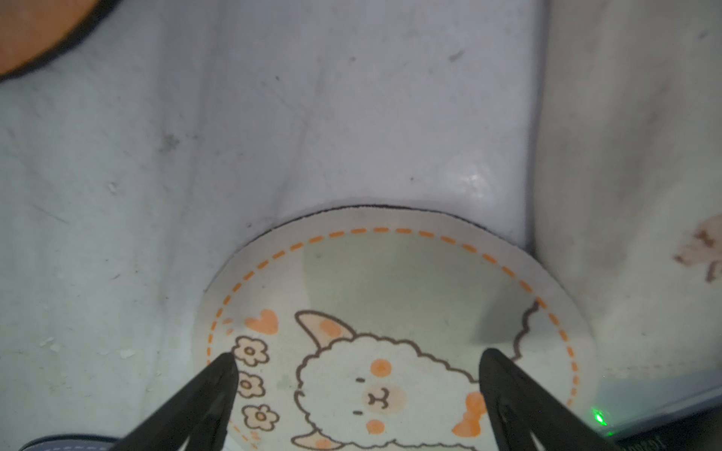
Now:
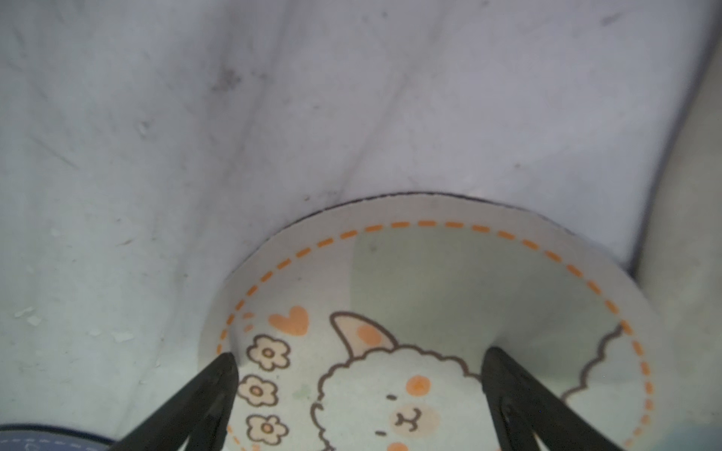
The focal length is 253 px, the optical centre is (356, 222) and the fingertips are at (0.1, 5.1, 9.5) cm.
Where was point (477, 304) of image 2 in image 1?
[414, 293]
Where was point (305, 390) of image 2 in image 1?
[286, 380]
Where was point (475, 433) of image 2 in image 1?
[440, 406]
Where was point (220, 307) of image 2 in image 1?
[203, 317]
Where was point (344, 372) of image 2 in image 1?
[316, 362]
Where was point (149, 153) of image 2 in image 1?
[121, 205]
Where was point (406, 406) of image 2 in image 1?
[375, 387]
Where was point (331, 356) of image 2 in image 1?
[302, 348]
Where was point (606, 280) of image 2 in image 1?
[517, 264]
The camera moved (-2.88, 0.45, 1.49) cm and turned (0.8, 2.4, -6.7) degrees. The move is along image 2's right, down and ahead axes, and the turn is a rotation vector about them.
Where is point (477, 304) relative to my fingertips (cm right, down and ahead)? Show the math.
In image 1: (414, 293)
Lens distortion: small
Corrected for the turn = (414, 293) rotated by (-0.8, -2.4, 6.7) degrees = (394, 302)
Shift in x = 394 - 477 = -83 px
Pixels from centre = 394 - 356 = 38 px
Depth = (focal length * move right - pixels from centre * move ahead) / shift = (253 * (-2.88) - 38 * 1.49) / (-83) = (-728.64 - 56.62) / (-83) = -785.26 / (-83) = 9.5 cm
Right of the camera ~ 4.5 cm
Down from the camera ~ 2.9 cm
Offset = (right, down, depth) - fingertips = (4.5, 2.9, 9.5) - (0.1, 5.1, 9.5) = (4.4, -2.2, 0.0) cm
Between the fingers? no
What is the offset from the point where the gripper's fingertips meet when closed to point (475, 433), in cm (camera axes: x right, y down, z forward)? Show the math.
In image 1: (440, 406)
Lens distortion: small
Corrected for the turn = (440, 406) rotated by (-0.8, -2.4, 6.7) degrees = (407, 417)
Shift in x = 407 - 475 = -68 px
Pixels from centre = 407 - 356 = 51 px
Depth = (focal length * move right - pixels from centre * move ahead) / shift = (253 * (-2.88) - 51 * 1.49) / (-68) = (-728.64 - 75.99) / (-68) = -804.63 / (-68) = 11.8 cm
Right of the camera ~ 5.6 cm
Down from the camera ~ 9.2 cm
Offset = (right, down, depth) - fingertips = (5.6, 9.2, 11.8) - (0.1, 5.1, 9.5) = (5.5, 4.1, 2.3) cm
Between the fingers? no
